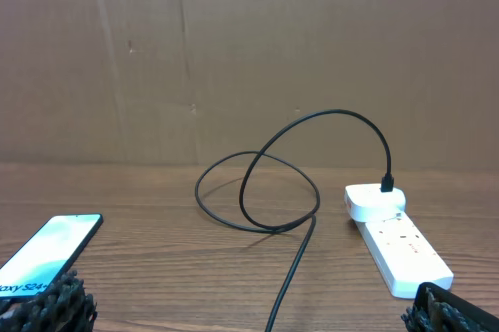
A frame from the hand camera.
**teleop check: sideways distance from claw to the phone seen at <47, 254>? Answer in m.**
0.256 metres left

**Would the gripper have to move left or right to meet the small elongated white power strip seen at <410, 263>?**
right

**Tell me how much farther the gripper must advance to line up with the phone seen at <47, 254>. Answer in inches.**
about 9.6 inches

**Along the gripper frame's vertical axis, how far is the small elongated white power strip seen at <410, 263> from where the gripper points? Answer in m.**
0.150 metres down

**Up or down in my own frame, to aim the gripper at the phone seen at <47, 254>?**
down

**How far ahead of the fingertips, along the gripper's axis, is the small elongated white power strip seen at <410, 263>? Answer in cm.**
about 20.0 centimetres

